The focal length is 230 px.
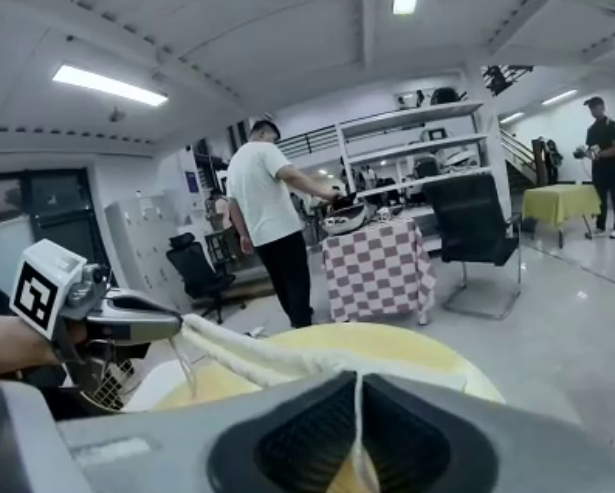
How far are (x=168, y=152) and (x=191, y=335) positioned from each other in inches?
183.74

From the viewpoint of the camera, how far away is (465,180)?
1170 millimetres

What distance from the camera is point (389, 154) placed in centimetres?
266.9

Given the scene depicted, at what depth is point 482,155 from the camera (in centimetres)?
260.5

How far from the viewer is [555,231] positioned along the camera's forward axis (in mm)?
2133

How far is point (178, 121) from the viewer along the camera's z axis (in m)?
3.444

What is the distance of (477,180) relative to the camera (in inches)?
43.56

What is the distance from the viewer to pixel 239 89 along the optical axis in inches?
123.98

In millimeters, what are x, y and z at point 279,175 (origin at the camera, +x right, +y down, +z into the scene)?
(-200, -487, 1618)

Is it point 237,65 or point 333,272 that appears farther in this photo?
point 237,65

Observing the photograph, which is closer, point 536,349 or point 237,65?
point 536,349

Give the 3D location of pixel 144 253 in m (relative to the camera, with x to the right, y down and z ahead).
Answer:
(-2.287, 0.078, 3.085)

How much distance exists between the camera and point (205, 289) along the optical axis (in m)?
2.951

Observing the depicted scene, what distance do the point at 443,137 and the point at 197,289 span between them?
12.065 feet

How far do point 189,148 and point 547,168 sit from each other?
8.176m

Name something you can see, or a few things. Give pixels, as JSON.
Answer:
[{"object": "drawstring", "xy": [358, 413]}]

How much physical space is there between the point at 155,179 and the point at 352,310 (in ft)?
13.900
